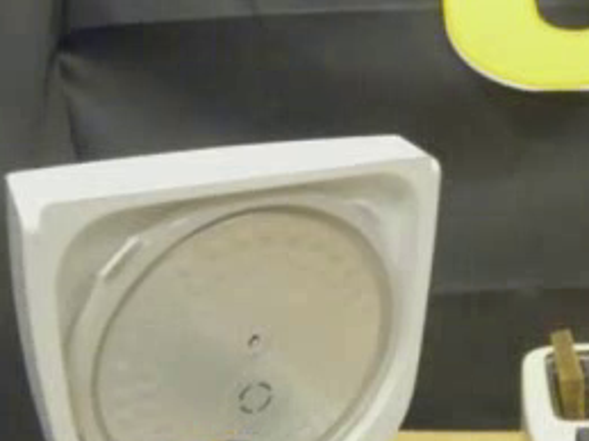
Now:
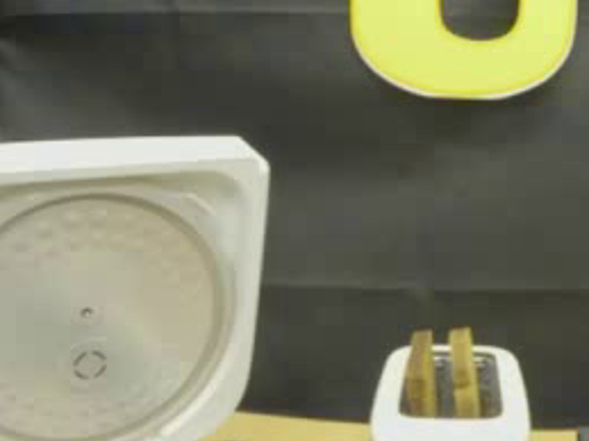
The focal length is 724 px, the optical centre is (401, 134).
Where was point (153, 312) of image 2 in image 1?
[321, 330]
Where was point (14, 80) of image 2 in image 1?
[84, 95]
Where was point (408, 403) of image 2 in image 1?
[561, 406]
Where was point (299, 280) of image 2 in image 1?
hidden
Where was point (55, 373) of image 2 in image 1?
[219, 410]
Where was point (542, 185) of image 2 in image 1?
out of view
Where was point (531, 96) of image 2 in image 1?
out of view
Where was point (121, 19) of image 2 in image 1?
[199, 24]
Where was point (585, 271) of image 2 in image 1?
out of view
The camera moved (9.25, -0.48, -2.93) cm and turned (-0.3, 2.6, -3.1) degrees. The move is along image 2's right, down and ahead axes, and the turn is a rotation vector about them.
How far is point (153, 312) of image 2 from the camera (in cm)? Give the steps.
Same point in image 1: (321, 330)
Lens distortion: too large to triangulate
Depth by eye ≈ 46.3 cm
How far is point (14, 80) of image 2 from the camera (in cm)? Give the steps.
Same point in image 1: (84, 95)
Lens distortion: too large to triangulate
Depth by eye ≈ 99.1 cm
